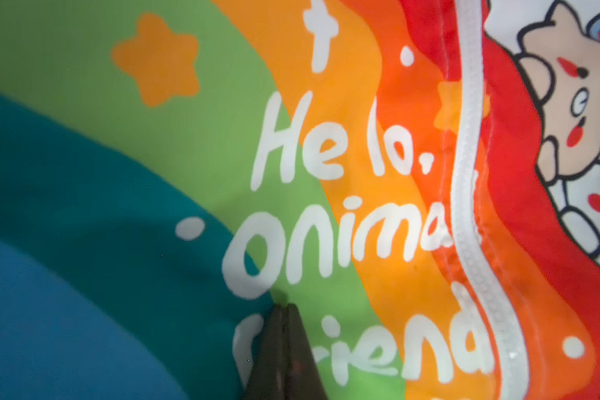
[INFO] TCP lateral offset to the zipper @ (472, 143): 7.7 cm right
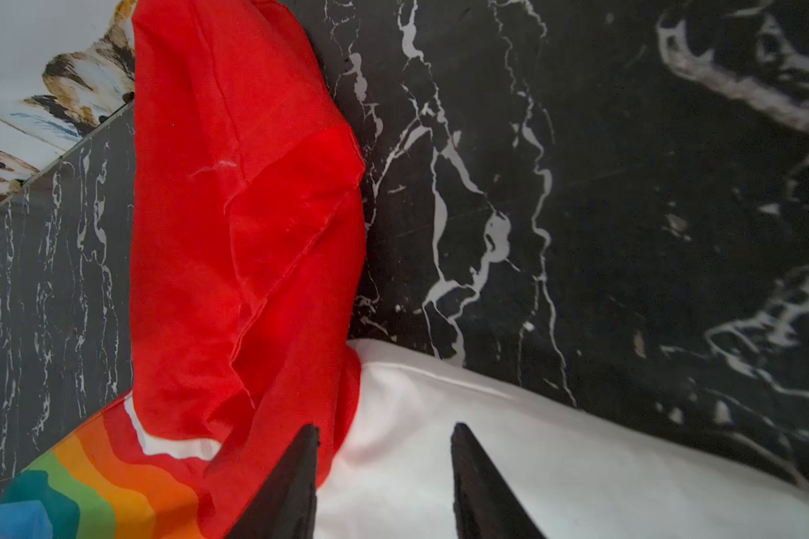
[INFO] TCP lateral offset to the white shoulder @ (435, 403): 2.1 cm right
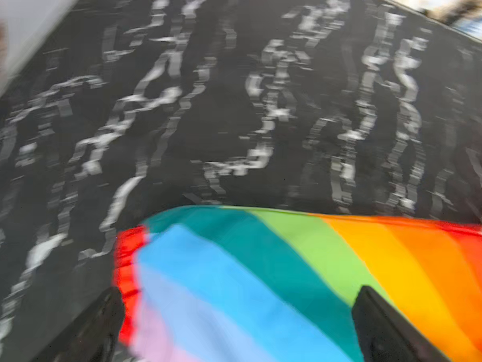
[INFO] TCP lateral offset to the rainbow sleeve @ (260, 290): 1.3 cm right
